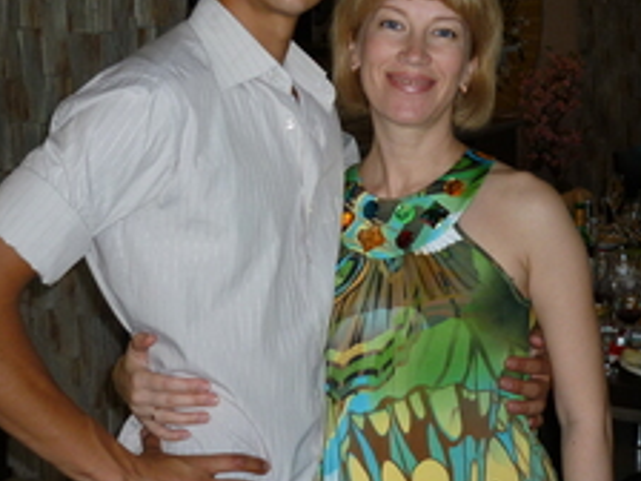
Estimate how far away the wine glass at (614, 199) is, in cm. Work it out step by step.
Edges: (620, 177), (608, 223)
True span ≈ 17.3 cm
Apparent span = √((620 − 608)² + (223 − 177)²) = 48 px
Focal length ≈ 1230 px
Depth = focal length × true span ÷ apparent span = 1230 × 17.3 ÷ 48 = 443.3 cm
